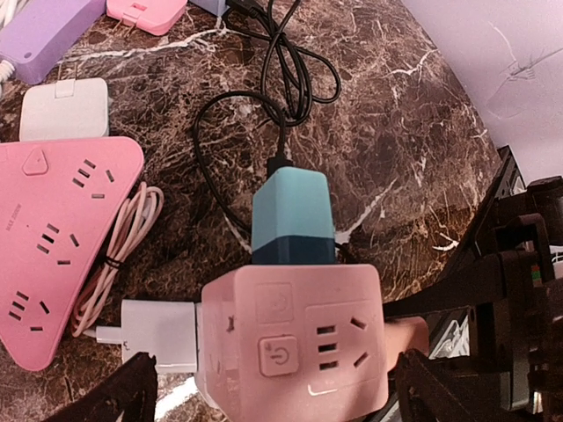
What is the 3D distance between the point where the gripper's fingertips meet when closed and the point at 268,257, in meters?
0.047

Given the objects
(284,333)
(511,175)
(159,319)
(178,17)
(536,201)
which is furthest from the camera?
(511,175)

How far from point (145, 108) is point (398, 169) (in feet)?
0.814

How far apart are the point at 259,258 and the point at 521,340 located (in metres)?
0.121

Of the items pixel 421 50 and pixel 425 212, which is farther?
pixel 421 50

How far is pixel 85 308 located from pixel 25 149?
9.5 cm

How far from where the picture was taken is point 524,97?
1.335ft

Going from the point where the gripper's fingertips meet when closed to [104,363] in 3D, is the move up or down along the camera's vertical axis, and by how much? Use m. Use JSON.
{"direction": "down", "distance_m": 0.043}

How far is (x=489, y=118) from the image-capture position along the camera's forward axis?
0.484 meters

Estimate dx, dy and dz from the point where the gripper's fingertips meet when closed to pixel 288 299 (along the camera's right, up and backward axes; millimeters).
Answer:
(2, 26, -1)

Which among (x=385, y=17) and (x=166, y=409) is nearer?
(x=166, y=409)

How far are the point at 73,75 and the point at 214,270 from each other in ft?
0.608

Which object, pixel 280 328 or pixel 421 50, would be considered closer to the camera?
pixel 280 328

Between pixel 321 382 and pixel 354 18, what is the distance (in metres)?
0.409

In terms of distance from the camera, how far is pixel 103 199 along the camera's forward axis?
0.492ft

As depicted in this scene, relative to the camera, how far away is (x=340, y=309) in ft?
0.330

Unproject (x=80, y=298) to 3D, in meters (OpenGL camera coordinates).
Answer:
(-0.112, -0.050, -0.146)

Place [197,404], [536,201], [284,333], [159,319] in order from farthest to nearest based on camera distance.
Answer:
[536,201] → [197,404] → [159,319] → [284,333]

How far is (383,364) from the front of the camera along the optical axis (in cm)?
10.1

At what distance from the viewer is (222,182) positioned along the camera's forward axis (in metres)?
0.216

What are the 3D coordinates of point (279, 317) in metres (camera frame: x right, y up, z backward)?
(0.002, -0.033, -0.091)

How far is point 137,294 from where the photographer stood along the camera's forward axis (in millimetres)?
175

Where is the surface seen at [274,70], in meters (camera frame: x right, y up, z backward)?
(0.000, 0.130, -0.258)

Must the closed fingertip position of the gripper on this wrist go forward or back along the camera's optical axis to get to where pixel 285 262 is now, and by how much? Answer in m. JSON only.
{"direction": "forward", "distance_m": 0.023}

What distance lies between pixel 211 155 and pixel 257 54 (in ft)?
0.375

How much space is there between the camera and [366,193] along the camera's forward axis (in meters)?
0.271

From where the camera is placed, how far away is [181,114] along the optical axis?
8.37 inches
